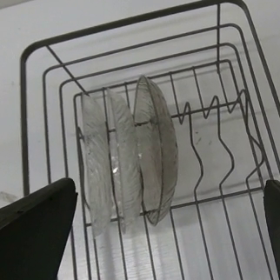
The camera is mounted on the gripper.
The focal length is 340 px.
The axial distance from the jaws to the rack seen at <148, 17> is 25.4 cm.
Compared with the fingertips, the rack seen at <148, 17> sits off to the side by 3.1 cm left.
